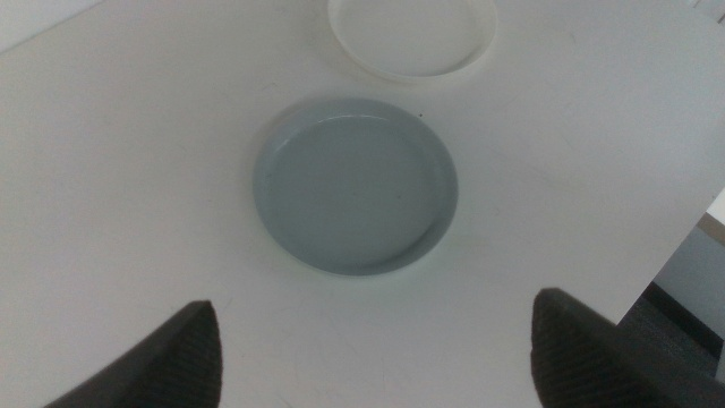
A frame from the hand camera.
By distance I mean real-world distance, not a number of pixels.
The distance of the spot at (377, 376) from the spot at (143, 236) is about 238 mm.
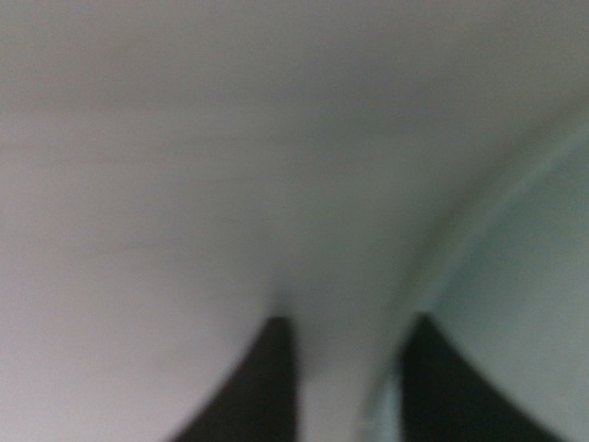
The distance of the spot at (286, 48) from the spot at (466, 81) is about 31 mm.
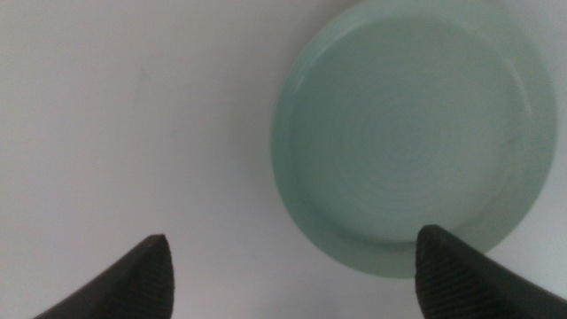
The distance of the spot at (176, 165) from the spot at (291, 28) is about 116 mm.
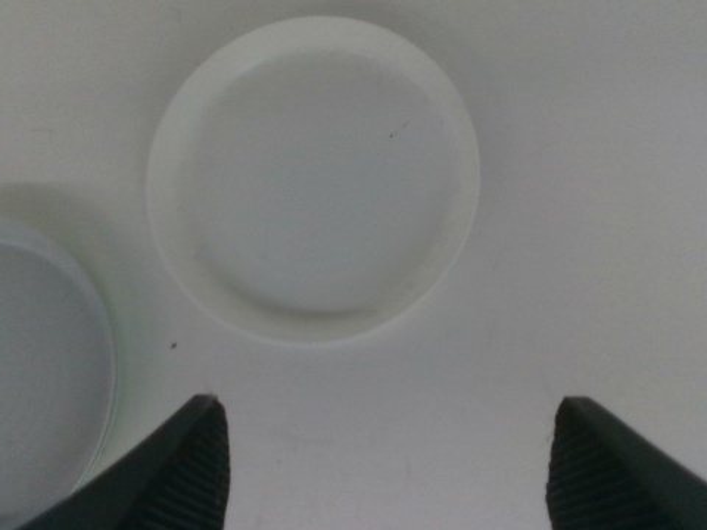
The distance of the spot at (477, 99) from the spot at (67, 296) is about 264 mm.
